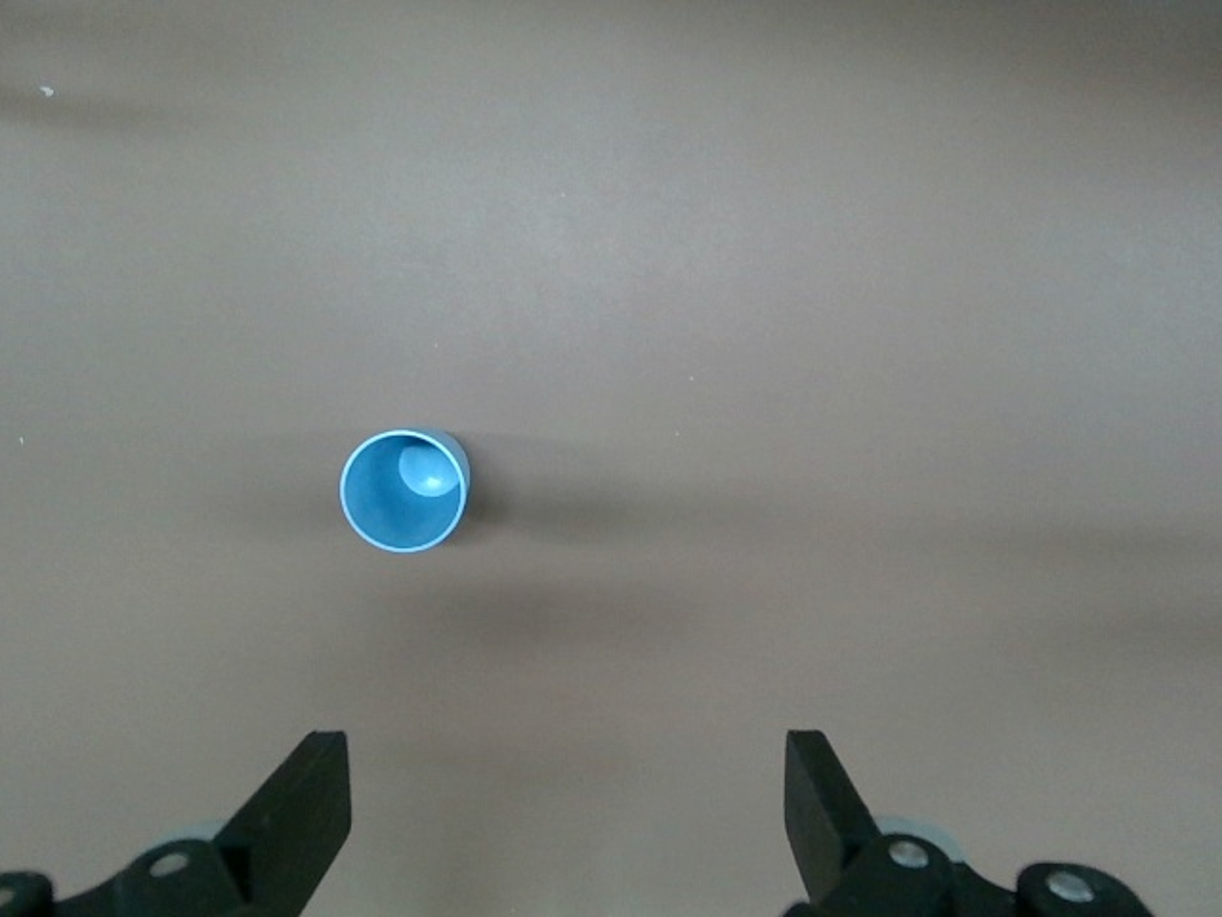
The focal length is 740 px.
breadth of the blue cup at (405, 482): 0.092 m
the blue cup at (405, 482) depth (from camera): 0.556 m
